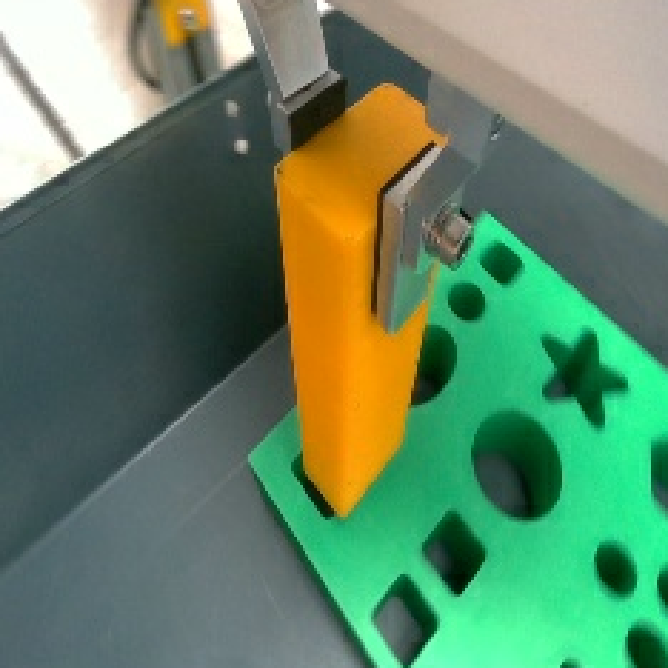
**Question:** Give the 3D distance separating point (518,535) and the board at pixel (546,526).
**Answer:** Somewhere around 1.7 centimetres.

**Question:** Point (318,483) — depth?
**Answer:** It's 23.8 centimetres away.

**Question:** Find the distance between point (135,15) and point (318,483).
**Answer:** They're about 23.5 centimetres apart.

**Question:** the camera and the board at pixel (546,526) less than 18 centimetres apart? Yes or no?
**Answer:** no

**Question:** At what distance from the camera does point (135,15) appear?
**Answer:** Roughly 26.9 centimetres from the viewpoint.

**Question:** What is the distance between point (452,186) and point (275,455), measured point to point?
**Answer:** Around 18.6 centimetres, point to point.

